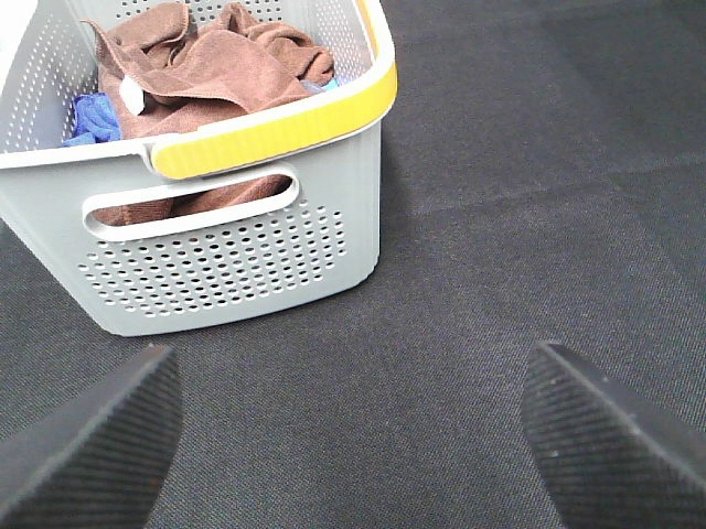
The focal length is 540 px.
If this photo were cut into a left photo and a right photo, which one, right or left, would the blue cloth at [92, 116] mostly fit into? left
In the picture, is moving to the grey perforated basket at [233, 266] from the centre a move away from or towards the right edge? away from
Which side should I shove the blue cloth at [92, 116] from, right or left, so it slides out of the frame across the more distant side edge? left
